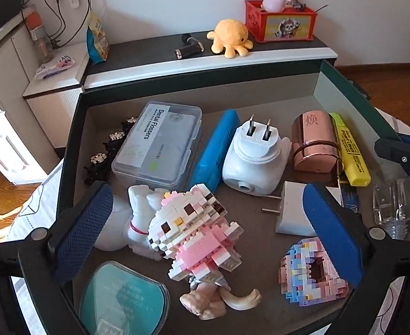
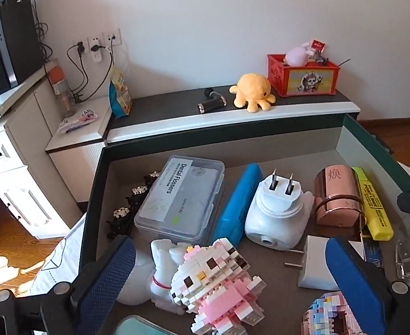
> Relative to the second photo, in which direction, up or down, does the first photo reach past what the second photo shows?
Down
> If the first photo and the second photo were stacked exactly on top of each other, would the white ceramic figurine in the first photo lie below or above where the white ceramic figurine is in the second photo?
Above
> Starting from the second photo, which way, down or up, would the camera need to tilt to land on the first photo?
Down
